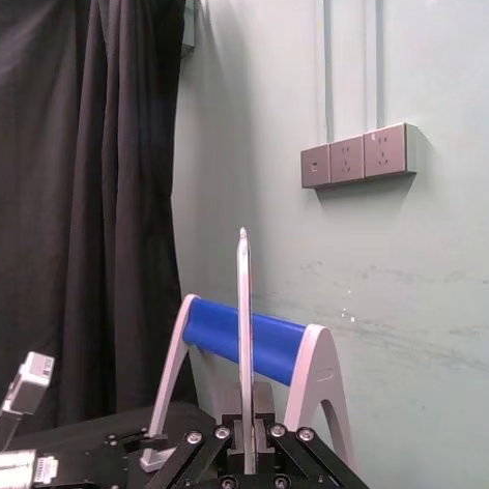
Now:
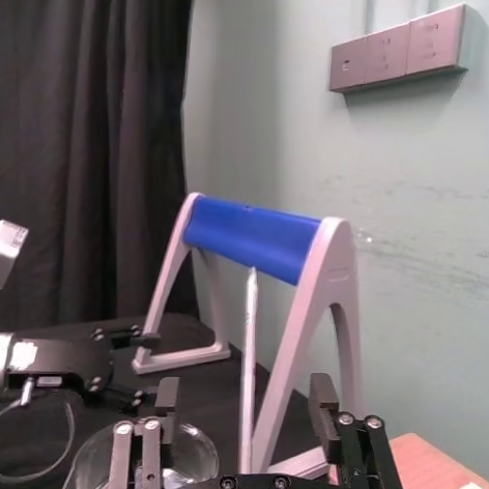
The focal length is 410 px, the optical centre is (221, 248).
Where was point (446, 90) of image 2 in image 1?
[401, 189]
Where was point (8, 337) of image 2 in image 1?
[32, 454]
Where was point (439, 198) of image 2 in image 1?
[409, 281]
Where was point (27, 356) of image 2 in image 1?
[50, 471]
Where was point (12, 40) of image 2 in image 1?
[14, 153]
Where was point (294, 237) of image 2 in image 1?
[283, 341]
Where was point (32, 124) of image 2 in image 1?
[32, 226]
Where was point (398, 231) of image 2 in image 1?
[377, 311]
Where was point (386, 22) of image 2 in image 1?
[344, 133]
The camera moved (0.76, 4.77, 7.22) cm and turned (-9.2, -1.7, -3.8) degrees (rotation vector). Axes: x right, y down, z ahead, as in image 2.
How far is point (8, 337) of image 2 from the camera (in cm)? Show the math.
Same point in image 1: (32, 454)
Lens distortion: small
With the camera's turn undone = (32, 454) rotated by (9.2, 1.7, 3.8) degrees = (47, 364)
Disparity in x = 47 - 8 = 39 px
Pixels from centre = 47 - 221 = -174 px
Depth = (focal length × move right - pixels from centre × move ahead) / disparity = (410 × 0.76 - (-174) × 7.22) / 39 = (311.6 - (-1256.28)) / 39 = 1567.88 / 39 = 40.2 cm
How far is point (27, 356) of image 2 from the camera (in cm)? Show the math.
Same point in image 1: (50, 471)
Lens distortion: small
With the camera's turn undone = (50, 471) rotated by (9.2, 1.7, 3.8) degrees = (64, 380)
Disparity in x = 64 - 27 = 37 px
Pixels from centre = 64 - 221 = -157 px
Depth = (focal length × move right - pixels from centre × move ahead) / disparity = (410 × 0.76 - (-157) × 7.22) / 37 = (311.6 - (-1133.54)) / 37 = 1445.14 / 37 = 39.1 cm
